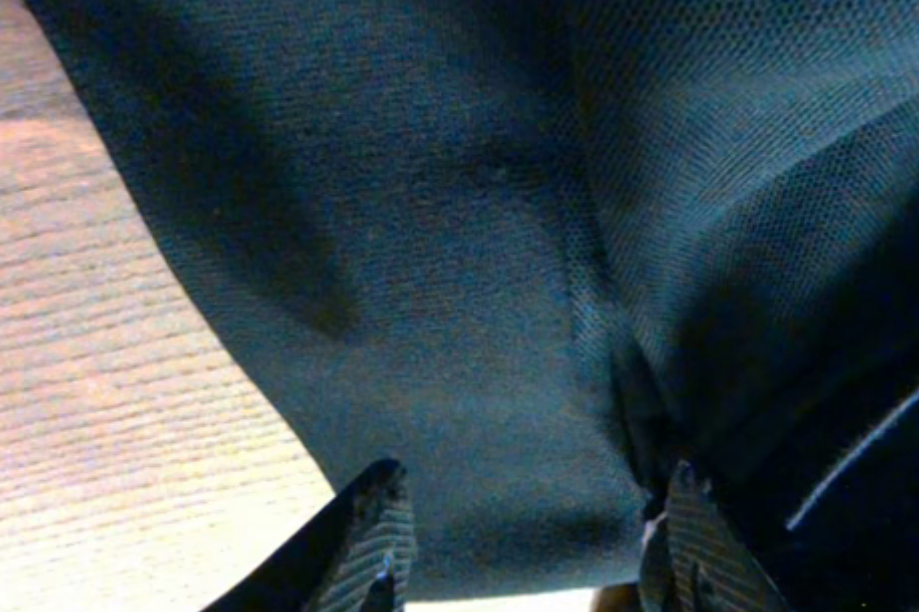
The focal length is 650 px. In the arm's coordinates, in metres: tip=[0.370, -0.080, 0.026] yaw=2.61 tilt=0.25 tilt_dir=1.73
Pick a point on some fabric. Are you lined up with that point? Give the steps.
Fabric: pixel (633, 183)
Spot straight below the gripper: (511, 345)
Error right in the picture ≈ 0.019 m
Error up in the picture ≈ 0.035 m
Picture right, in the arm's axes = (cos(yaw), sin(yaw)) = (cos(2.61), sin(2.61)) = (-0.862, 0.507)
Picture up, in the arm's axes = (-sin(yaw), cos(yaw)) = (-0.507, -0.862)
Move = error right × picture right + error up × picture up = 0.019 × (-0.862, 0.507) + 0.035 × (-0.507, -0.862) = (-0.034, -0.021) m
Target = tip + move = (0.370, -0.080) + (-0.034, -0.021) = (0.336, -0.101) m
Length of the move = √((-0.034)² + (-0.021)²) = 0.040 m
Lined up (within 0.02 m)? 0.040 ≥ 0.02, so no
